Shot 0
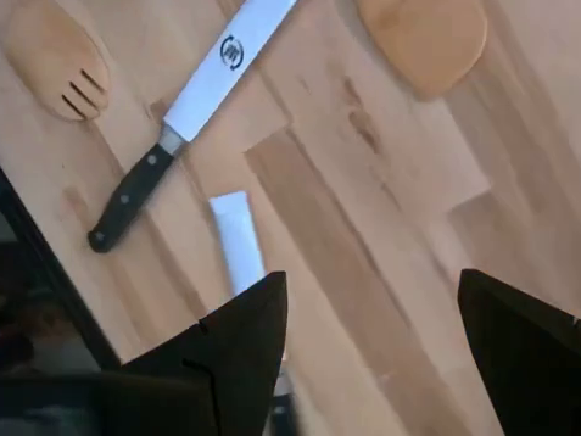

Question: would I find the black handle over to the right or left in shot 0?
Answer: left

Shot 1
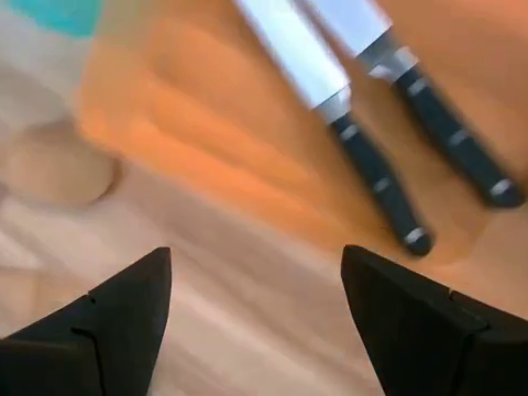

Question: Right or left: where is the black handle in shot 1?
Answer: right

